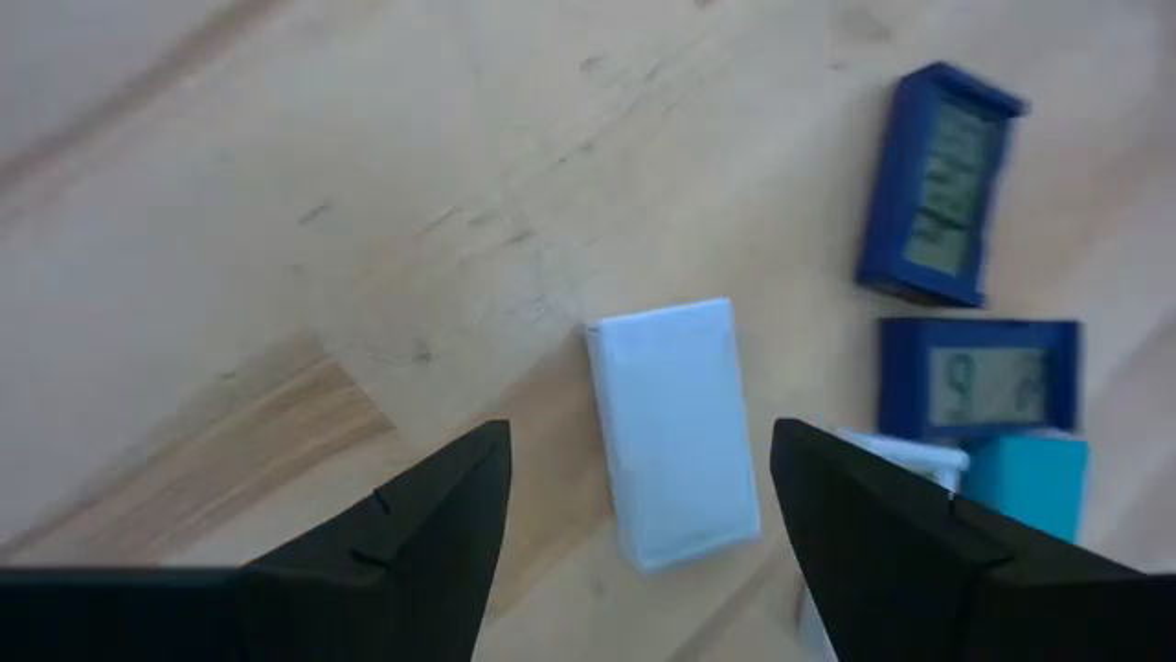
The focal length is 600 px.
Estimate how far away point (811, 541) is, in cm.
9.2
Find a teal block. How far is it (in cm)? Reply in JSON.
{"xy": [1026, 475], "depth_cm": 17.4}
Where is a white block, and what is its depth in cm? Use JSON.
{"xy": [664, 352], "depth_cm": 14.1}
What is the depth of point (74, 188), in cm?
12.1
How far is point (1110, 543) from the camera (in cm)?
20.6
